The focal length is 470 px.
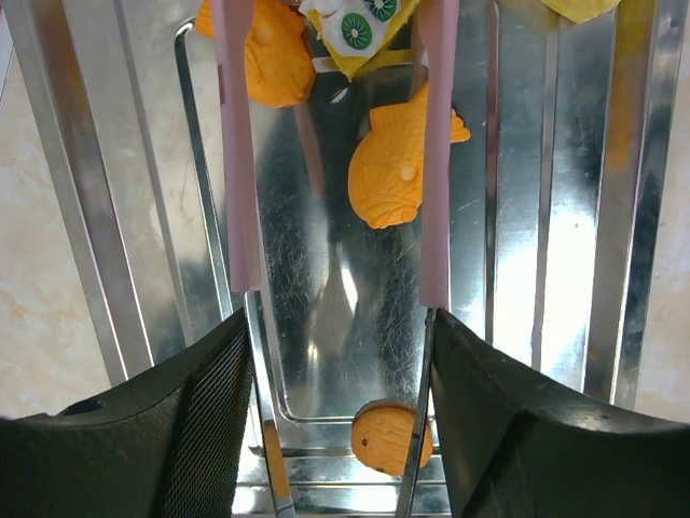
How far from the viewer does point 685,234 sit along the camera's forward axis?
20.4cm

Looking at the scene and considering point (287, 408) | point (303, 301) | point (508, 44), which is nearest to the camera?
point (508, 44)

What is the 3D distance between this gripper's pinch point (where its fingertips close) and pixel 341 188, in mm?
77

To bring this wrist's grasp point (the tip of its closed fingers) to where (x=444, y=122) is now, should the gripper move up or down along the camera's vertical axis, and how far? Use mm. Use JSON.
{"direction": "up", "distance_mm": 60}

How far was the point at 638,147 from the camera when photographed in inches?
7.44

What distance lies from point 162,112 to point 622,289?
219 mm

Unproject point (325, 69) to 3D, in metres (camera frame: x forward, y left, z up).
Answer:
(0.191, 0.008, 0.078)

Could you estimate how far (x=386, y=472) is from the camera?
24.9cm

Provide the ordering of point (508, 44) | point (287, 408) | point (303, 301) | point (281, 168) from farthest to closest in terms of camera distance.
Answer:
1. point (287, 408)
2. point (303, 301)
3. point (281, 168)
4. point (508, 44)

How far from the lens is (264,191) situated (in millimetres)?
210

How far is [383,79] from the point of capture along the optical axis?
191mm

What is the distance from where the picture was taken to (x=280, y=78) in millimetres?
179

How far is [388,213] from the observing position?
0.628 ft

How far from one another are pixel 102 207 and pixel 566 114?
0.209 metres

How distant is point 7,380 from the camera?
25.8 centimetres

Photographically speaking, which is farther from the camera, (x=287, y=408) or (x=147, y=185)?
(x=287, y=408)

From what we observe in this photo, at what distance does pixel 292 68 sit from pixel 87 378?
0.650ft

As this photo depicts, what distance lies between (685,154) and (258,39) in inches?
7.09

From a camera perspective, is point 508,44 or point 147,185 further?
point 147,185

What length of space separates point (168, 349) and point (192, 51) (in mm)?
145

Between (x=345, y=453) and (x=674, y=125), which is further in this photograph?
(x=345, y=453)

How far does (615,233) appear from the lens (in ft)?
0.665

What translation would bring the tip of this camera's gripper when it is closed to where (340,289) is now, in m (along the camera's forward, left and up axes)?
(0.074, 0.001, 0.005)

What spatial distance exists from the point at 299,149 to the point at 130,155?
0.254ft

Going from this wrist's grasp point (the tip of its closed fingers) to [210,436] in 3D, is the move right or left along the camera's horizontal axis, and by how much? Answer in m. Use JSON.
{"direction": "left", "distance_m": 0.026}

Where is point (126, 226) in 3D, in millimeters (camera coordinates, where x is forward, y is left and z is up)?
(221, 104, 16)

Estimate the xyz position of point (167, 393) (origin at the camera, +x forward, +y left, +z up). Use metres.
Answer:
(0.080, 0.031, -0.023)
